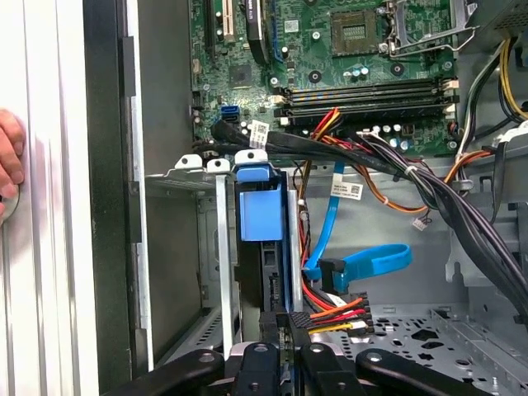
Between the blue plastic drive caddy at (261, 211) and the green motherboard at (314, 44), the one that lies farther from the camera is the green motherboard.
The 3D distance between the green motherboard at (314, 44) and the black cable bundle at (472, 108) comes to one hundred fifty-three millimetres.
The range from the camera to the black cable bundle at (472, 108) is two hundred eighty-eight millimetres.
